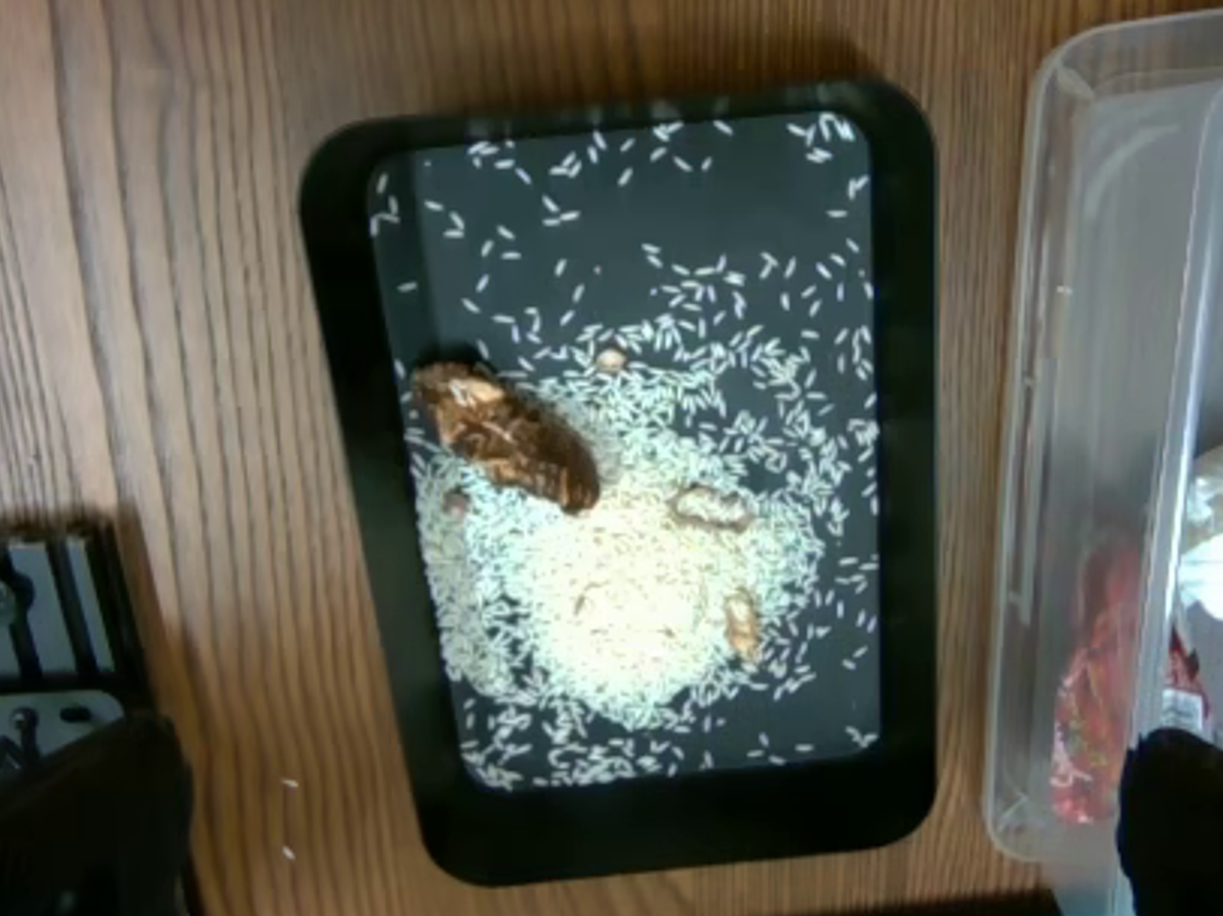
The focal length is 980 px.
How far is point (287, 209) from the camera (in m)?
0.319
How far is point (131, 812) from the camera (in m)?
0.085
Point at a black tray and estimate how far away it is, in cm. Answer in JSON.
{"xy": [841, 799], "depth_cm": 39.5}
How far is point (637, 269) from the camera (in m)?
0.326
